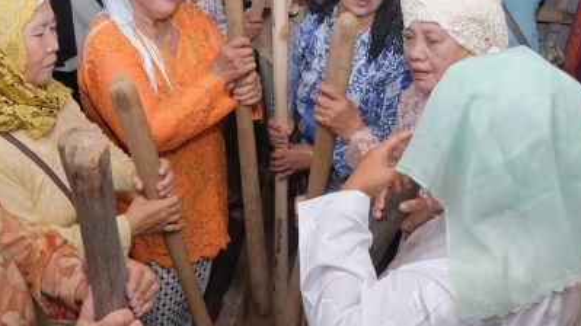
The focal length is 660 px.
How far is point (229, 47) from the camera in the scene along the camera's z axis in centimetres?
238

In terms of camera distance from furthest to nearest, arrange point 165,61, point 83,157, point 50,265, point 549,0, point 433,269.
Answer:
point 549,0, point 165,61, point 50,265, point 433,269, point 83,157

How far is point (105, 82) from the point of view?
7.57ft

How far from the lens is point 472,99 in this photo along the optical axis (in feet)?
4.33

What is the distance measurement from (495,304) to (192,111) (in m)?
1.35

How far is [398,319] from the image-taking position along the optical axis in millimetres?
1375

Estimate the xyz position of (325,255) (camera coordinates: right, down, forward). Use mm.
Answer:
(80, 214, 1537)

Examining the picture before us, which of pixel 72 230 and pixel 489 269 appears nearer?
pixel 489 269

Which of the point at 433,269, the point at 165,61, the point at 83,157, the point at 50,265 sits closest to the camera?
the point at 83,157

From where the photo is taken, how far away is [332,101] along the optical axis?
2.05 meters

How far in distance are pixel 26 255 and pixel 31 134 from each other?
48 cm

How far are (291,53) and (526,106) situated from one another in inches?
70.7

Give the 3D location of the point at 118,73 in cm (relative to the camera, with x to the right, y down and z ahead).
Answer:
(-61, -32, 230)

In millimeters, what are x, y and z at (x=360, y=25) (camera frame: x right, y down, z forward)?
(291, -575, 2736)

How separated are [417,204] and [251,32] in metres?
1.62

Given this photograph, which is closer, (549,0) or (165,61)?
(165,61)

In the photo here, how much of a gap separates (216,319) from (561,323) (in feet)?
7.37

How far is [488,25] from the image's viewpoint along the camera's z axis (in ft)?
7.44

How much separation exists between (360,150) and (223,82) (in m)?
0.56

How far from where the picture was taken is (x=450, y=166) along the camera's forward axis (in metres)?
1.38

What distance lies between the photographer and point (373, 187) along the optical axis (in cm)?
169

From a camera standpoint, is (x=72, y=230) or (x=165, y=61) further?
(x=165, y=61)

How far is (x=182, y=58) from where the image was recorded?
256 centimetres
